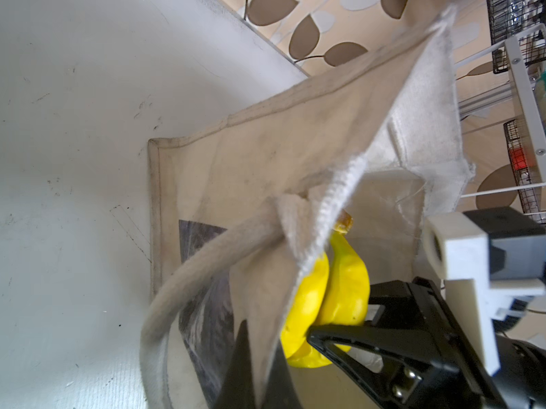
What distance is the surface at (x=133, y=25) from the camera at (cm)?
30 centimetres

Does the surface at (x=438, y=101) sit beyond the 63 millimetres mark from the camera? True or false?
true

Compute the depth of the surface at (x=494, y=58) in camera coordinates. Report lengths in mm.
385 millimetres

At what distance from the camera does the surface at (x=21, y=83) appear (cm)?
21 centimetres

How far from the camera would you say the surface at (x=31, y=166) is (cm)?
20 centimetres

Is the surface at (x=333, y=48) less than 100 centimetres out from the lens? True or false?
true

